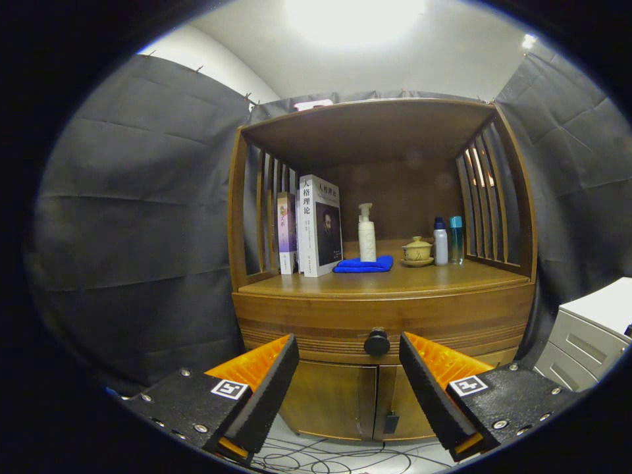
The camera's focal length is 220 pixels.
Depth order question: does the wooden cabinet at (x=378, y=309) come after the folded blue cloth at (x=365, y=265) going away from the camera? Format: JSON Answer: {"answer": false}
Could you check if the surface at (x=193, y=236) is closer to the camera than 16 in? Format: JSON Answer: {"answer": false}
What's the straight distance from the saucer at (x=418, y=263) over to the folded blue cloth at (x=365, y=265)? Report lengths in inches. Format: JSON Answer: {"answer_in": 5.0}
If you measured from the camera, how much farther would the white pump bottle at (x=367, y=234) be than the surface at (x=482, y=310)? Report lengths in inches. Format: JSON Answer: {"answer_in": 11.9}
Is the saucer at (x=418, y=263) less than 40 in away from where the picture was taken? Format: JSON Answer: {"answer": true}
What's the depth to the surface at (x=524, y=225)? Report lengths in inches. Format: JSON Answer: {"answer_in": 8.9}
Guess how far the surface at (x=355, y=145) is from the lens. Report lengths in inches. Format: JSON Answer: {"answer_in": 19.8}
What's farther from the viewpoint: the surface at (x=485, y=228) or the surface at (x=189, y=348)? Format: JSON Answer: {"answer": "surface at (x=189, y=348)"}
